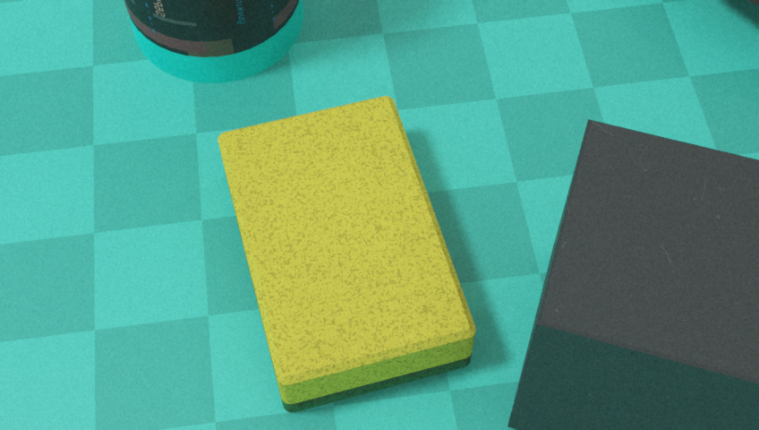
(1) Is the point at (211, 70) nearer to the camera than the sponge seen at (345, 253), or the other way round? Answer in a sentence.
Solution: Of the sponge seen at (345, 253) and the point at (211, 70), nearest the camera position is the sponge seen at (345, 253).
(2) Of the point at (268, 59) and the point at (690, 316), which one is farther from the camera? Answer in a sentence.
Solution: Between the point at (690, 316) and the point at (268, 59), the object deeper in the scene is the point at (268, 59).
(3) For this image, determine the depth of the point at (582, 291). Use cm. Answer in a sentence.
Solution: The point at (582, 291) lies at roughly 26.9 cm from the camera.
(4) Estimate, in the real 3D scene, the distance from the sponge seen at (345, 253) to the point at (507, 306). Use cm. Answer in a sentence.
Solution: The estimated distance from the point at (507, 306) to the sponge seen at (345, 253) is 5.8 cm.
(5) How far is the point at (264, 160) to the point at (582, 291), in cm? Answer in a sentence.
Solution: The distance from the point at (264, 160) to the point at (582, 291) is 12.4 cm.
